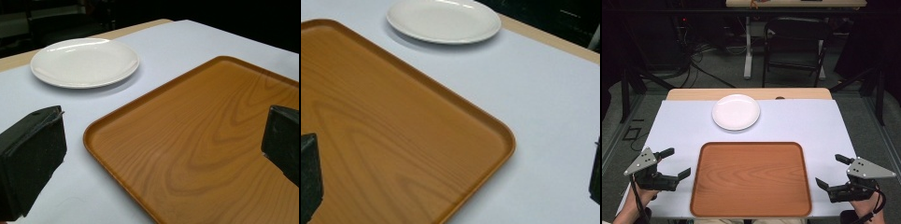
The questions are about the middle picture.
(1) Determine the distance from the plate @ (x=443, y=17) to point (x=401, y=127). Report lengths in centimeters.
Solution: 29.7
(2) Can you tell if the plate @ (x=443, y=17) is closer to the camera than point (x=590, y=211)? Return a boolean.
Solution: false
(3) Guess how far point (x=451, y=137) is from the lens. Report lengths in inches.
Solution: 11.6
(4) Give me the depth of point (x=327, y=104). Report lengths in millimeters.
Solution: 308
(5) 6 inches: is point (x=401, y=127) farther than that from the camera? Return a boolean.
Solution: true
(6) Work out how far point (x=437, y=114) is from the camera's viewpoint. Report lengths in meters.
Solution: 0.318
